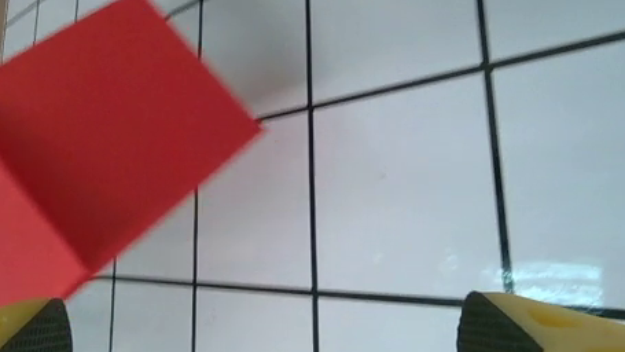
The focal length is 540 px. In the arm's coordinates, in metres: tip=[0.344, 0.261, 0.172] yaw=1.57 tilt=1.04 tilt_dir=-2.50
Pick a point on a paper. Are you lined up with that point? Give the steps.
Paper: at (76, 153)
Spot straight below the gripper: (574, 299)
Gap right in the image ≈ -0.128 m
Gap up in the image ≈ 0.059 m
Image right, in the arm's axes = (cos(yaw), sin(yaw)) = (cos(1.57), sin(1.57)) = (0.001, 1.000)
Image up, in the arm's axes = (-sin(yaw), cos(yaw)) = (-1.000, 0.001)
Move = gap right × image right + gap up × image up = -0.128 × (0.001, 1.000) + 0.059 × (-1.000, 0.001) = (-0.059, -0.128) m
Target = tip + move = (0.344, 0.261) + (-0.059, -0.128) = (0.285, 0.133) m
Length of the move = √((-0.059)² + (-0.128)²) = 0.141 m
Lined up (within 0.02 m)? 0.141 ≥ 0.02, so no
